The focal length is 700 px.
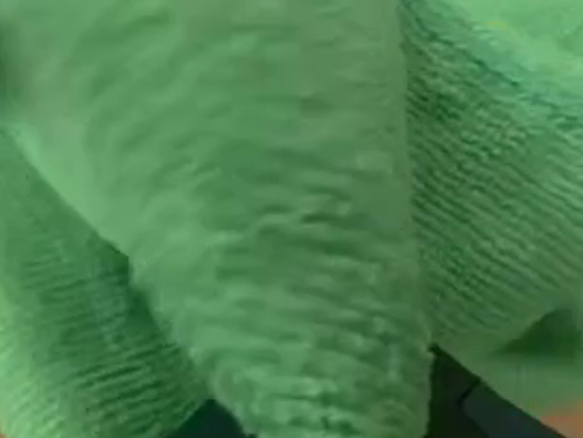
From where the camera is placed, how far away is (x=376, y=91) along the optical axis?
8.1 centimetres

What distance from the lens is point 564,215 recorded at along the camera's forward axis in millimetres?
109

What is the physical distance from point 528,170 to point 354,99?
0.140 feet

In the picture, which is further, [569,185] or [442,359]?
[569,185]

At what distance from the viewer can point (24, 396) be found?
104mm

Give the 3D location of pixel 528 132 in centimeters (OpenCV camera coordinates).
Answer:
(3.7, -1.3, 10.8)

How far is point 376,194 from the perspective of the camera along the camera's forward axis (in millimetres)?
76

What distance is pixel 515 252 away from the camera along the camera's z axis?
0.360ft

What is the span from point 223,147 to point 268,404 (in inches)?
1.06

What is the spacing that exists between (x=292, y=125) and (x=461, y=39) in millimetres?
44

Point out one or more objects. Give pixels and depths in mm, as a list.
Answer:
- green towel [356, 428]: 64 mm

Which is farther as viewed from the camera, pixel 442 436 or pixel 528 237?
pixel 528 237

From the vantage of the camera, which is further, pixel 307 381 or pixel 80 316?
pixel 80 316

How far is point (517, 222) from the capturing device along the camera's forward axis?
4.30 inches

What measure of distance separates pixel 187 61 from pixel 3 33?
2.6 cm

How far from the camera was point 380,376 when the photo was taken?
0.068 meters

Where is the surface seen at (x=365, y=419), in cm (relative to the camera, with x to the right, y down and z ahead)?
(0.7, 1.9, 6.5)

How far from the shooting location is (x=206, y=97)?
0.075 meters
